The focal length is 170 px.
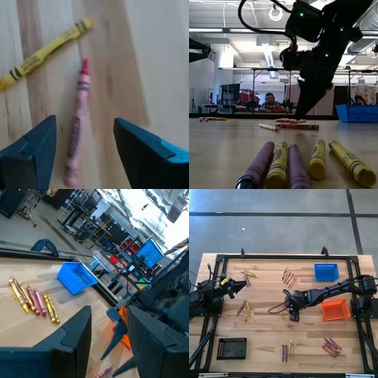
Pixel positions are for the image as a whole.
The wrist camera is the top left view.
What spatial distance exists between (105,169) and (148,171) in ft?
0.204

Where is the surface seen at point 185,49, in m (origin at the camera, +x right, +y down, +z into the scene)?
(0.071, -0.036, 0.144)

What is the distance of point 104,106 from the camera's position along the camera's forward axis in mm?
131

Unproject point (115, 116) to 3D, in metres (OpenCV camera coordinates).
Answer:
(0.015, 0.016, 0.132)

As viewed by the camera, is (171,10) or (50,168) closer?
(50,168)

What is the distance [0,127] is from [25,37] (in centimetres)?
7.2

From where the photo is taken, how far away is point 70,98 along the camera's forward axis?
0.422ft

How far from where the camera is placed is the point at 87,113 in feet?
0.424

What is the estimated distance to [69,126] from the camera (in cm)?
12.7

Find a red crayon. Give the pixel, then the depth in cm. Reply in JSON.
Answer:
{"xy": [77, 126], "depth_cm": 12.5}

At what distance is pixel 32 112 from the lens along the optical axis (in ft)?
0.406

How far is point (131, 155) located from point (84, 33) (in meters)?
0.096

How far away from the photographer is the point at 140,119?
134 mm

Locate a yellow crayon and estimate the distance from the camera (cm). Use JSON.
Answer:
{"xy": [42, 54], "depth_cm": 12.5}

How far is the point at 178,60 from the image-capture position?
0.468ft

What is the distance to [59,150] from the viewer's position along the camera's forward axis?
0.124 meters

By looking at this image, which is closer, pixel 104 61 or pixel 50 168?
pixel 50 168

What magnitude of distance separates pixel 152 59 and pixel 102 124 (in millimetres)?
64
